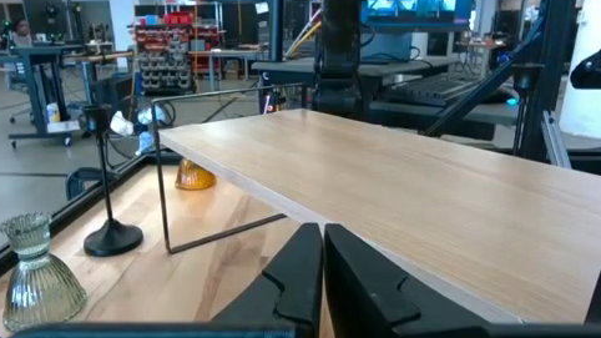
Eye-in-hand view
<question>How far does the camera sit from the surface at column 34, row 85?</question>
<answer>The camera sees the surface at column 34, row 85 at a depth of 324.0 centimetres.</answer>
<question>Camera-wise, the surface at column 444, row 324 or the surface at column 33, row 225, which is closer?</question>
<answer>The surface at column 444, row 324 and the surface at column 33, row 225 differ in depth, and the closer of them is the surface at column 444, row 324.</answer>
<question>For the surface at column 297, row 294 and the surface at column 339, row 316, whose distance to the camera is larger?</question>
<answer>Of the two, the surface at column 297, row 294 and the surface at column 339, row 316, the farther is the surface at column 339, row 316.</answer>
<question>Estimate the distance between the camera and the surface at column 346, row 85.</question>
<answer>The distance between the lens and the surface at column 346, row 85 is 70.0 centimetres.</answer>
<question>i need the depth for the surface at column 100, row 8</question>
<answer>Measured from the camera, the surface at column 100, row 8 is 384.0 centimetres away.</answer>
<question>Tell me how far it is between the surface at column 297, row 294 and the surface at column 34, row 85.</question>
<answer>The estimated distance from the surface at column 34, row 85 to the surface at column 297, row 294 is 393.3 centimetres.</answer>
